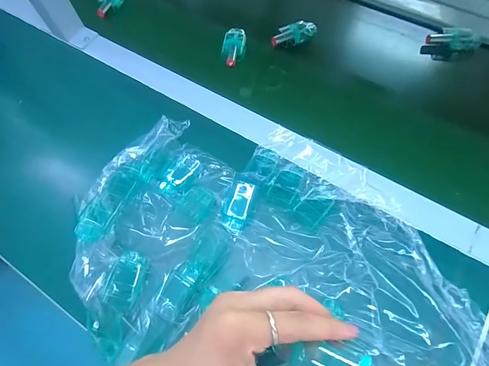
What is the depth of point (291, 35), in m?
0.508
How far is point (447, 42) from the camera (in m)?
0.494
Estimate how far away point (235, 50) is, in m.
0.515
